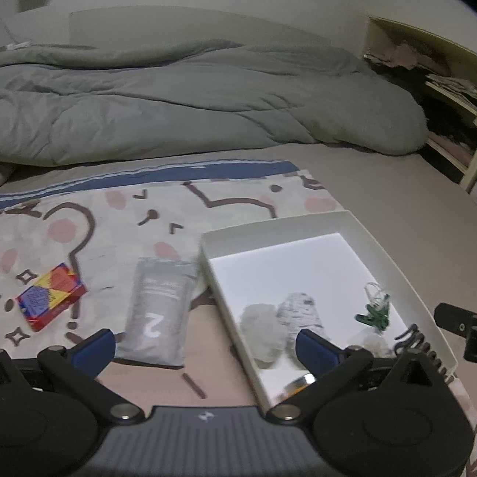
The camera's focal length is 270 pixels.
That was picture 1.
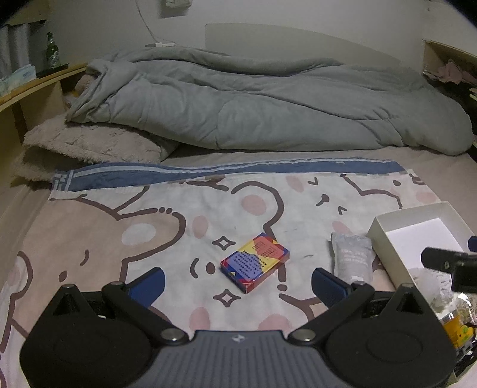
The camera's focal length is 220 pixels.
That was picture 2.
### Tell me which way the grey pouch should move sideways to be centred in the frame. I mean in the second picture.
left

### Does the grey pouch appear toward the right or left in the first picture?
left

